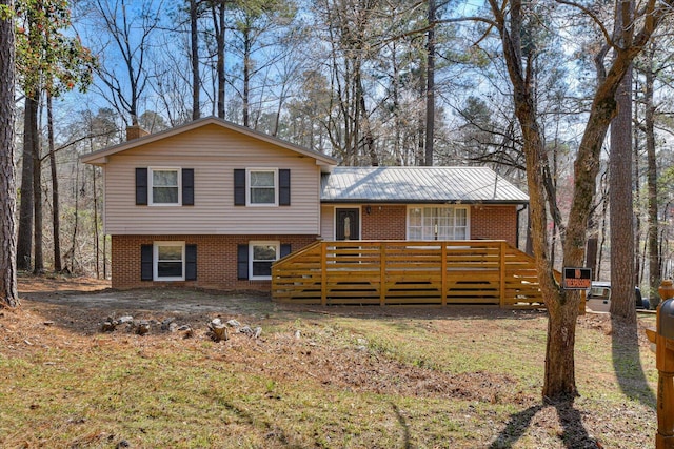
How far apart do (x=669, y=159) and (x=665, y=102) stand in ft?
21.0

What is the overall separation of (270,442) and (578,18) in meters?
5.53

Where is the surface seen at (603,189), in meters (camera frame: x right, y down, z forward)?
(12.79, -1.67, 20.59)

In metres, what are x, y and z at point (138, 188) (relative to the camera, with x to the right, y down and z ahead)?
(-5.93, -1.07, 12.84)

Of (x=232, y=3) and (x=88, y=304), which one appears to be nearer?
(x=88, y=304)

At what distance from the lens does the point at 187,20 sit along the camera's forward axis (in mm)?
21281

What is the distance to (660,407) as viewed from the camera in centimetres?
286

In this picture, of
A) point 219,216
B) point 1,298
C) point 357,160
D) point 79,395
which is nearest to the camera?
point 79,395

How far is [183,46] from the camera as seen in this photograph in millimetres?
23156

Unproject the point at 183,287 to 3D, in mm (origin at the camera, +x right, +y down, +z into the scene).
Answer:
(-4627, 1908, 12977)

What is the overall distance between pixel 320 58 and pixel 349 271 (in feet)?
17.8

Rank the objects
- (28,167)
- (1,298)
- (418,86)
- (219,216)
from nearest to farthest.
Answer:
(1,298)
(219,216)
(28,167)
(418,86)

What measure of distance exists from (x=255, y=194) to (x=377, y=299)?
204 inches

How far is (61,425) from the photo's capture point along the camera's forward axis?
307 cm

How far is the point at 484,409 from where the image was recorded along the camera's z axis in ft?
12.7

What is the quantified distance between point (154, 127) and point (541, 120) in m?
20.4

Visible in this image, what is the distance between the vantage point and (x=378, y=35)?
559 cm

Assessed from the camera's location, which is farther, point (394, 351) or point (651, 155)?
point (651, 155)

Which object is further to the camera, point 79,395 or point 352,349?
point 352,349

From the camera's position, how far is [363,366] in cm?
542

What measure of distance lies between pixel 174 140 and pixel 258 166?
8.54ft

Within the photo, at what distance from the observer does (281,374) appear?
4.59 meters

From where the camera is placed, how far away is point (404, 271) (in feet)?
34.9
